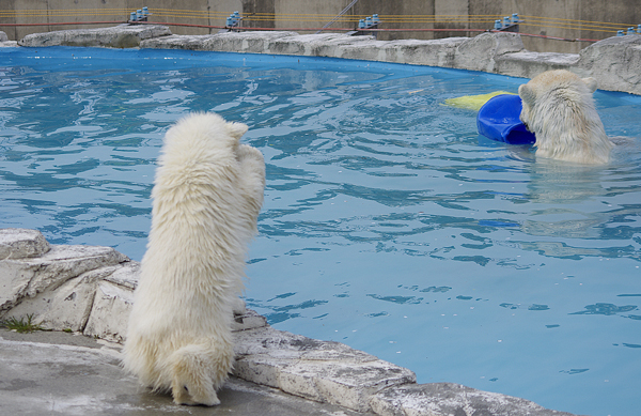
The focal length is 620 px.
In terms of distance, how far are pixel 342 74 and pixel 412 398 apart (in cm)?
1071

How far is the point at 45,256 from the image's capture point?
3283 mm

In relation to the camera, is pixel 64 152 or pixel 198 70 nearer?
pixel 64 152

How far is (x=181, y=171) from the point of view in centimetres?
246

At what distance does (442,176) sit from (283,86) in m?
5.92

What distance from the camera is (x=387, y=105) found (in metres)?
9.20

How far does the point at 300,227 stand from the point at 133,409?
111 inches

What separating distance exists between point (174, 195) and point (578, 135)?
4764 mm

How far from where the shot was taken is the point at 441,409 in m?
2.17

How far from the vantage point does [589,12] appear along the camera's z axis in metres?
14.5

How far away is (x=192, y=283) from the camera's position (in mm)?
2367

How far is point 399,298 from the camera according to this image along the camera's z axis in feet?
12.6

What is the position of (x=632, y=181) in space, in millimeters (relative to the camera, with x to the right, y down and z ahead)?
(2863, -245, 5684)

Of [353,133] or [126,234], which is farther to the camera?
[353,133]

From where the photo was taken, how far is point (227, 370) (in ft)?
7.97

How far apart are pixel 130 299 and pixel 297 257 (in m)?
1.71

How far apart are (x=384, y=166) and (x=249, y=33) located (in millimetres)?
9795

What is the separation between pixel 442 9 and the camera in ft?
54.3

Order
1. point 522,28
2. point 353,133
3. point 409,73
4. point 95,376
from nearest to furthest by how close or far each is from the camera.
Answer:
point 95,376
point 353,133
point 409,73
point 522,28

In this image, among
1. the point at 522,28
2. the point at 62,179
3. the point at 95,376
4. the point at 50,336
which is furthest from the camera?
the point at 522,28

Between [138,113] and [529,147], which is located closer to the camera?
[529,147]

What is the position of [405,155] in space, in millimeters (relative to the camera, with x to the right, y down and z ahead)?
(921, -568, 6727)

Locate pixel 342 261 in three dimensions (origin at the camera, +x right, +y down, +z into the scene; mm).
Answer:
(154, 376, 4371)
